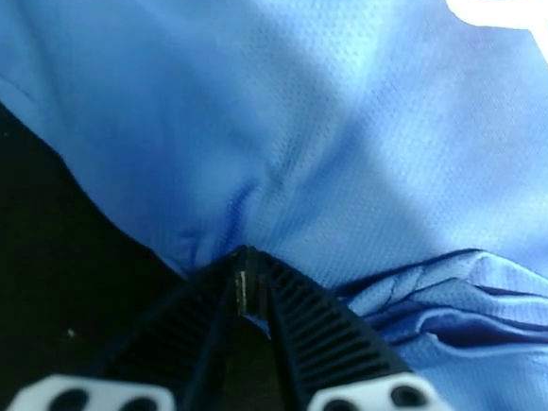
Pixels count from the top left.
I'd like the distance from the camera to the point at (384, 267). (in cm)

about 12.9 centimetres

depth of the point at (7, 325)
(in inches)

about 5.9 inches

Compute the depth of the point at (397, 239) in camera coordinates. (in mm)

about 123 millimetres

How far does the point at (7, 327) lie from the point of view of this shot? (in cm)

about 14.9 centimetres

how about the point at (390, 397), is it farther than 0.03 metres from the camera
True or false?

true

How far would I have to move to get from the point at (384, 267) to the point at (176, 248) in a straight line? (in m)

about 0.063 metres

